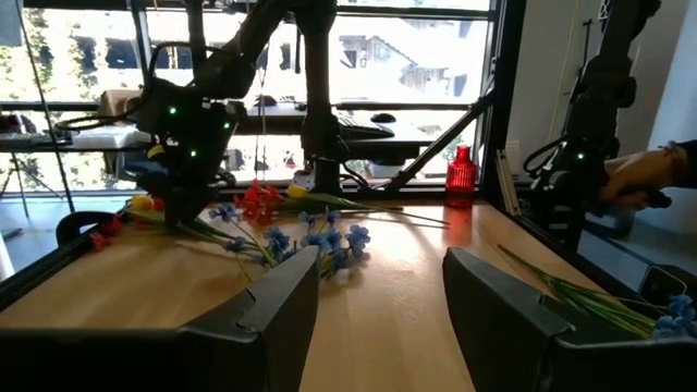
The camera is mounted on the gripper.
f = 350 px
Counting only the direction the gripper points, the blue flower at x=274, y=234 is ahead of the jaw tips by 38.4 centimeters.
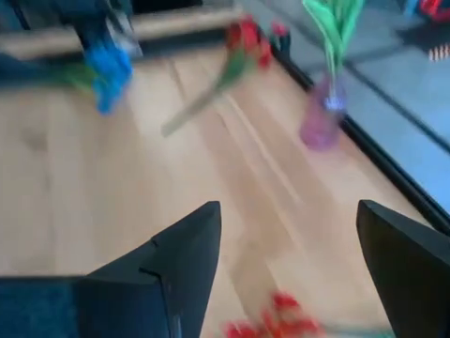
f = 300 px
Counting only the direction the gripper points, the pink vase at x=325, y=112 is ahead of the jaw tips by 37.7 centimeters.
